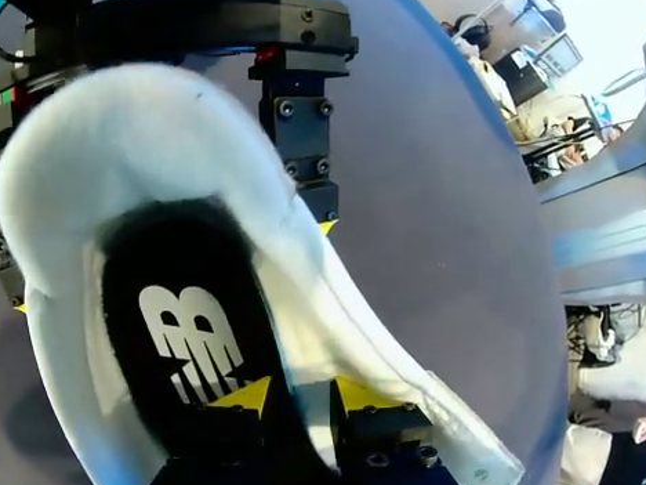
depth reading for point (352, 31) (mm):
239
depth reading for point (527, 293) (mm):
250
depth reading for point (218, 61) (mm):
169
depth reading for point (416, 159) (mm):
217
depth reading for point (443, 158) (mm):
233
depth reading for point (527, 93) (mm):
1725
